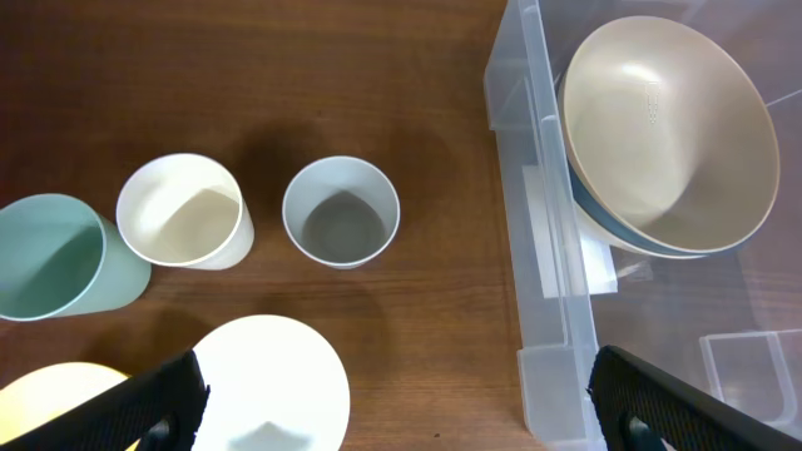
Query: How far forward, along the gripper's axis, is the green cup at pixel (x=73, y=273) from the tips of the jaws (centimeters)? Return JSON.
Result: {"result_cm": 19.1}
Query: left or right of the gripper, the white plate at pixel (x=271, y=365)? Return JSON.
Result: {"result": "left"}
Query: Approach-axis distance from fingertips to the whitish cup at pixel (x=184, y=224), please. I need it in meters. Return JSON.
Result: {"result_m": 0.222}
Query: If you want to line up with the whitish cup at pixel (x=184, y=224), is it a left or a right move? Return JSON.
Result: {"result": "left"}
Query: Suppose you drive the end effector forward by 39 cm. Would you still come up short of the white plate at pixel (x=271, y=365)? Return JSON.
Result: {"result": false}
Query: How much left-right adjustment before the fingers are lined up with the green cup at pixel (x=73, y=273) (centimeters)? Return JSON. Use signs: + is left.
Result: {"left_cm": 25.3}
